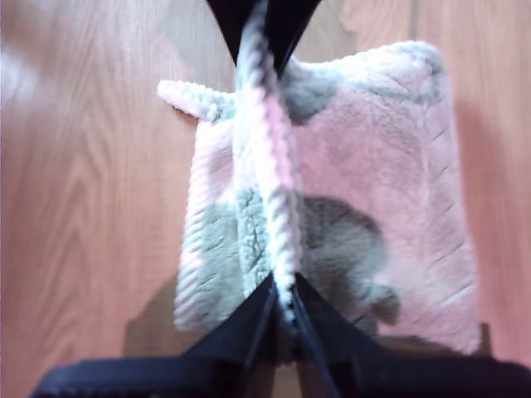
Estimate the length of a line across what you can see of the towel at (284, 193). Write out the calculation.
Actual size ≈ 14.9 cm
Opposite edges: (188, 201), (459, 181)
Apparent size = √((459 − 188)² + (201 − 181)²) = 272 px
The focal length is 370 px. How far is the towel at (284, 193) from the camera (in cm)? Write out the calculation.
Depth = focal length × actual size / apparent size = 370 × 14.9 / 272 = 20.3 cm
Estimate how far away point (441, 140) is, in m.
0.19
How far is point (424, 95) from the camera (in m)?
0.19
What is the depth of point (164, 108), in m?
0.26
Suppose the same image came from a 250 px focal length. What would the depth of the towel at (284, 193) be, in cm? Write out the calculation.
Depth = focal length × actual size / apparent size = 250 × 14.9 / 272 = 13.7 cm
